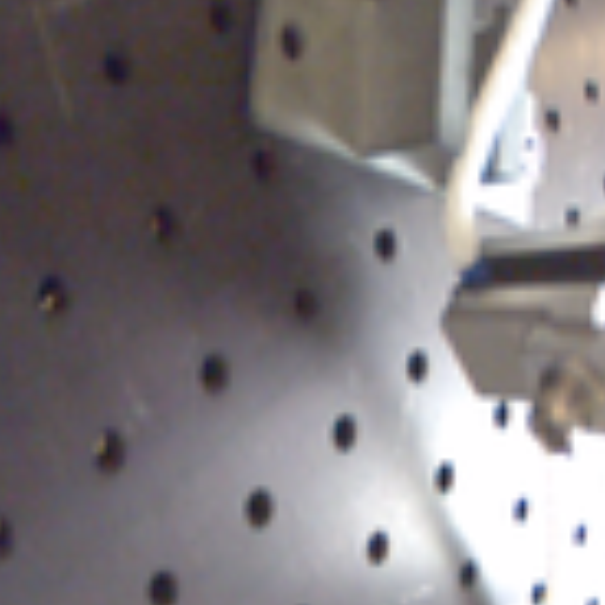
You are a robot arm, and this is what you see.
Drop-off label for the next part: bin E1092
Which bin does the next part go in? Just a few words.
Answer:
Bin E1092
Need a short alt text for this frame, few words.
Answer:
Blurry metal surface with rows of holes
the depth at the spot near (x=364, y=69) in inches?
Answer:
The camera is 6.0 in from the spot near (x=364, y=69).
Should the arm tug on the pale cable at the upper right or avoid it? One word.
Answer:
Avoid
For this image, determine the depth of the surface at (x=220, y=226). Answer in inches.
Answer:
It's roughly 5.4 in from the lens.
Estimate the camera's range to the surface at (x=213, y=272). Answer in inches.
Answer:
Maybe 5.4 in.
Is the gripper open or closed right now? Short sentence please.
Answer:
I can't tell from this view, since no fingers can be clearly made out.
